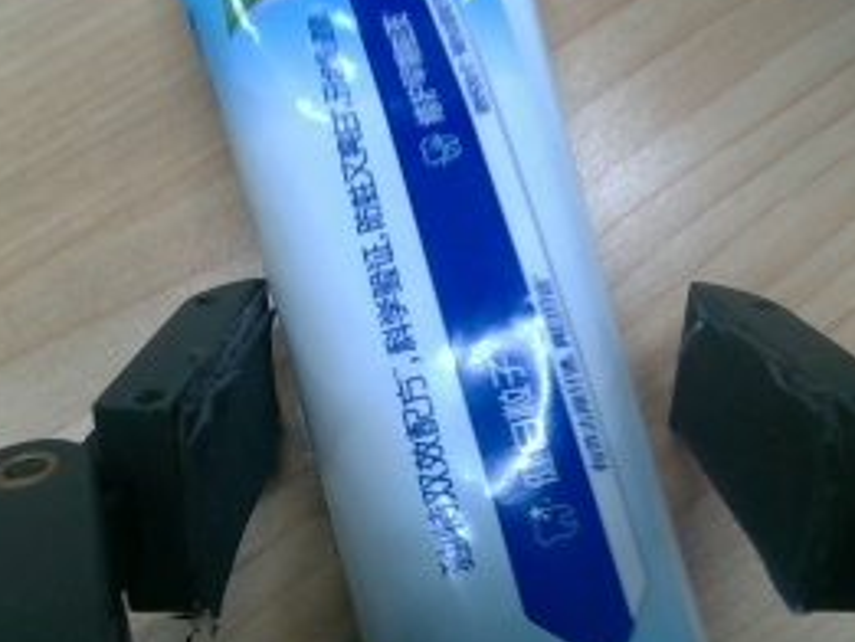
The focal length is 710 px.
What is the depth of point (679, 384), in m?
0.095
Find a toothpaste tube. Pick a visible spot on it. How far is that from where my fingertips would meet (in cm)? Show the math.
Where the fingertips would meet: at (496, 384), depth: about 11.2 cm
Toothpaste tube: at (371, 47), depth: about 9.0 cm
Forward = object depth - fingertip depth = 9.0 - 11.2 = -2.2 cm
Right of the fingertips: about -1.8 cm
Down from the fingertips: about -4.4 cm
Distance = sqrt(forward^2 + right^2 + down^2) = sqrt((-2.2)^2 + (-1.8)^2 + (-4.4)^2) = 5.2 cm
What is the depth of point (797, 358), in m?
0.075
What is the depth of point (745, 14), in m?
0.122
